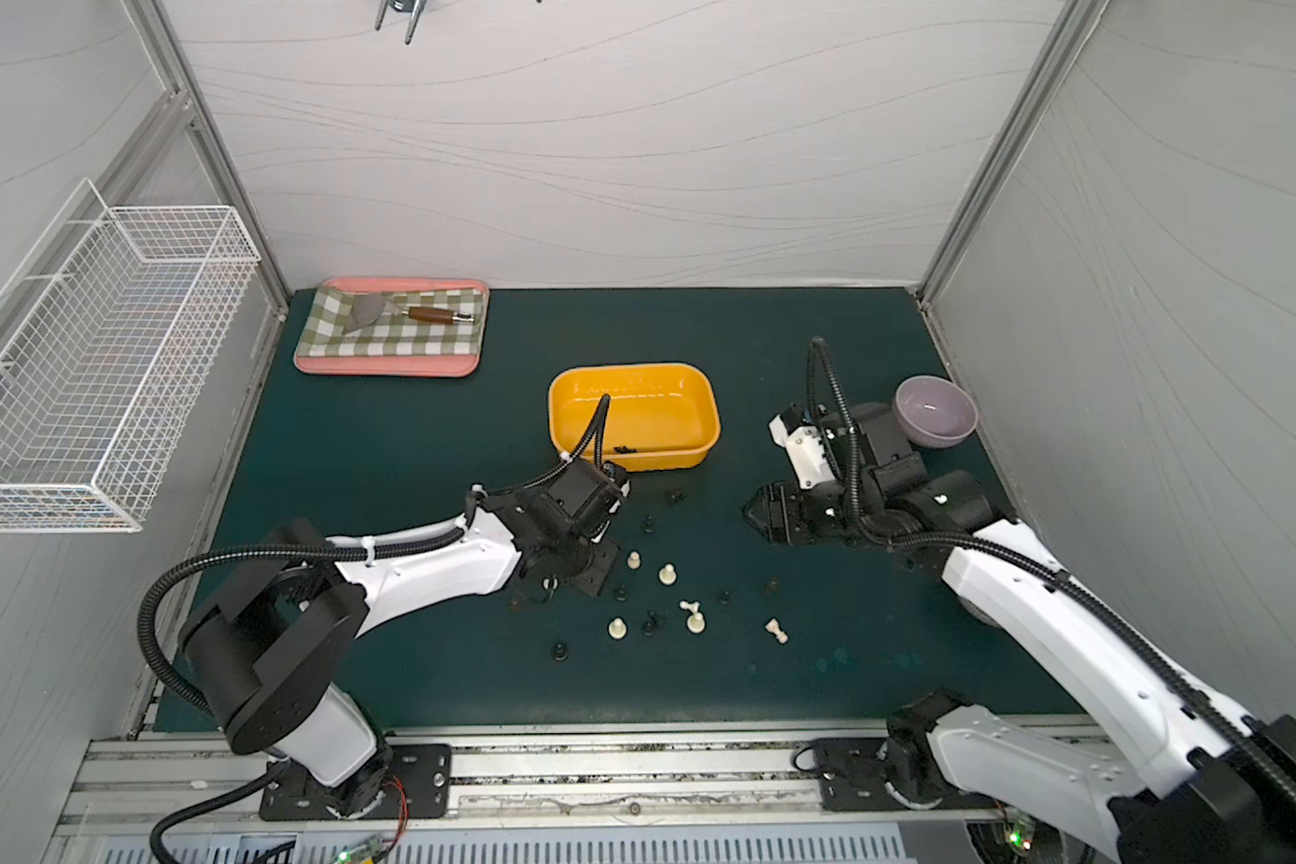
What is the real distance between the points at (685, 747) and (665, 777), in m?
0.039
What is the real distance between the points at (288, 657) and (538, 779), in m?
0.450
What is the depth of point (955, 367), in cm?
119.8
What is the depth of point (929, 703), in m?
0.684
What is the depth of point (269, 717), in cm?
43.2
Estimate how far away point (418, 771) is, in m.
0.751
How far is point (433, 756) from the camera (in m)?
0.762
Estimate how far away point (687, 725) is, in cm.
80.8
